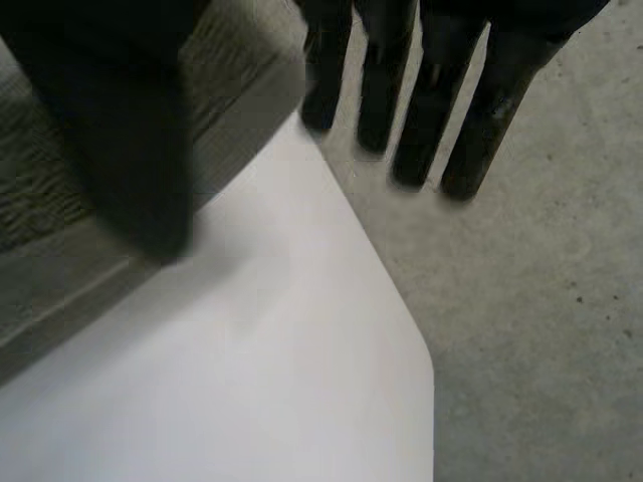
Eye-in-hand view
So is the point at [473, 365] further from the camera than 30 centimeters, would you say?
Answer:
Yes.
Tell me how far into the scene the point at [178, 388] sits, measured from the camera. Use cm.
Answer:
17.4 centimeters.
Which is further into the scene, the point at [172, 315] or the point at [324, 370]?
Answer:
The point at [324, 370].
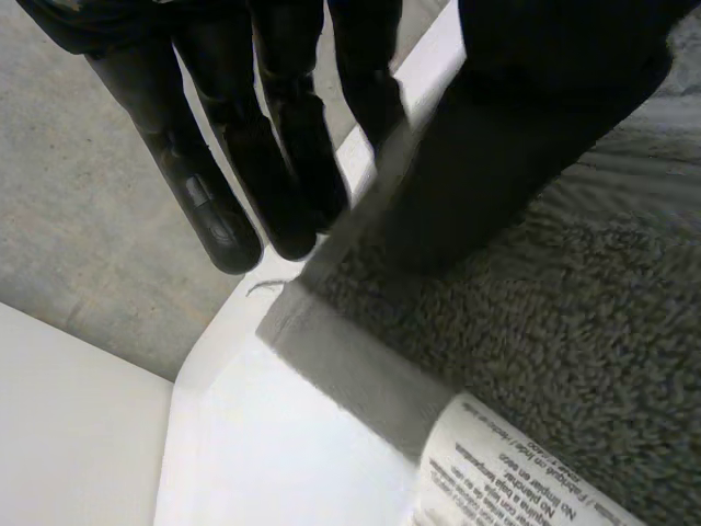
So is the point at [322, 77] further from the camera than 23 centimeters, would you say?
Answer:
Yes.
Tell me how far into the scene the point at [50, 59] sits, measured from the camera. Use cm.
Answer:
41.9 centimeters.
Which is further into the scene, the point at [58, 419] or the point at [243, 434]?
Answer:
The point at [58, 419].
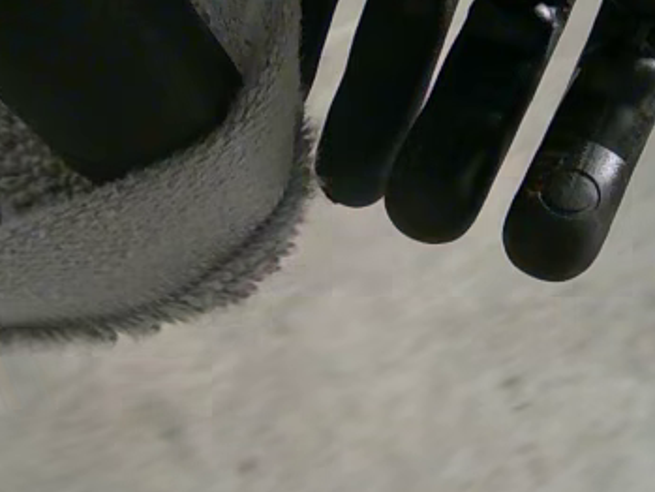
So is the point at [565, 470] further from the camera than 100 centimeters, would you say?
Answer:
No.
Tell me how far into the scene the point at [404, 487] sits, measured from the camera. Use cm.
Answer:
61.5 centimeters.
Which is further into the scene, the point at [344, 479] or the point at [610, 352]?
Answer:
The point at [610, 352].
